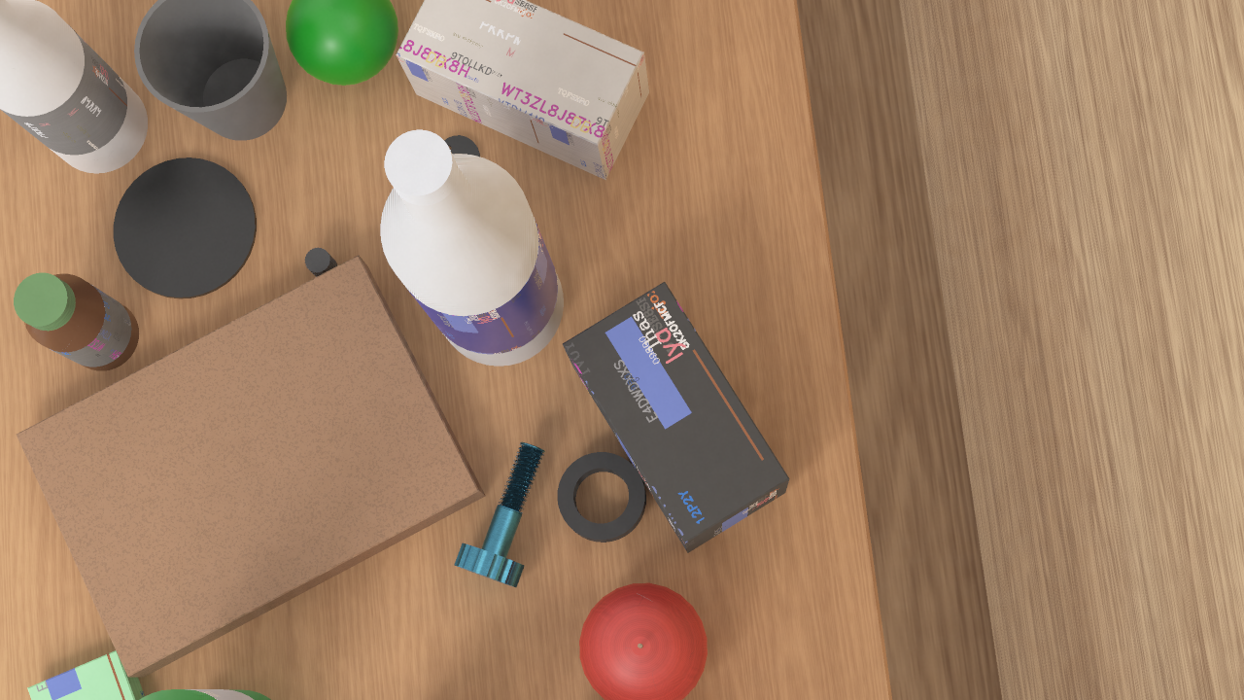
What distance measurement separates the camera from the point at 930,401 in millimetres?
1743

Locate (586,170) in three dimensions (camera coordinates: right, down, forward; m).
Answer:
(-0.021, -0.108, 1.121)

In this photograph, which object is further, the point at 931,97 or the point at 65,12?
the point at 931,97

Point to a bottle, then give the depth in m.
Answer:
(77, 320), 1.035 m

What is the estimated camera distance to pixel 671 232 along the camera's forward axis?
3.655 feet

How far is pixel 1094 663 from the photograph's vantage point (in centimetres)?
125.0

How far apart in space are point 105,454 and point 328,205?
7.78 inches

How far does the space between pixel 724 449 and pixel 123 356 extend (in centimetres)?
36.9

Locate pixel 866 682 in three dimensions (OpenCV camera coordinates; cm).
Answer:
(13.9, 18.9, 106.0)

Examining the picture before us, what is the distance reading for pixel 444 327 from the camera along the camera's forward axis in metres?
1.01

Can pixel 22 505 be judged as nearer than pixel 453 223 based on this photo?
No

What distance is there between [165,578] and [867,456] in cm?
83.4

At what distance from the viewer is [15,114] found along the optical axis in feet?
3.37

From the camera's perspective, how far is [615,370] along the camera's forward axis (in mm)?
1025

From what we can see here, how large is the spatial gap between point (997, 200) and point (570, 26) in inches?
18.52

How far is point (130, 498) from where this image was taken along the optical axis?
3.518ft

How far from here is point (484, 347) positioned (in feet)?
3.43

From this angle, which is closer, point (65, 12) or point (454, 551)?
point (454, 551)
